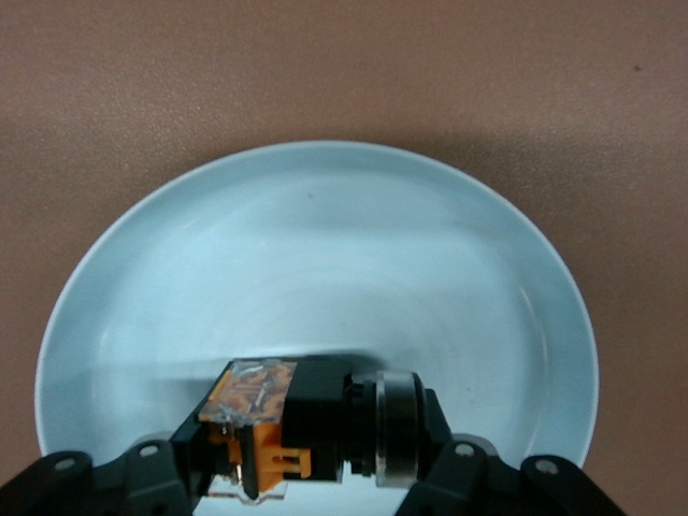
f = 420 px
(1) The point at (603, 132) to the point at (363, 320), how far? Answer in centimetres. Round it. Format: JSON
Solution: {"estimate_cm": 11}
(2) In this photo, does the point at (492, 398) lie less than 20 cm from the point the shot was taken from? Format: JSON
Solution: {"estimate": true}
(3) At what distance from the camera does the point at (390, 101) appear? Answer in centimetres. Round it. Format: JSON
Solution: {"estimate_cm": 13}
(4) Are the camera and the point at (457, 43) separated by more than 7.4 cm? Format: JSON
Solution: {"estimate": true}
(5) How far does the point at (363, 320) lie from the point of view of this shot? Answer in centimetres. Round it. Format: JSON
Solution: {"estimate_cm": 15}
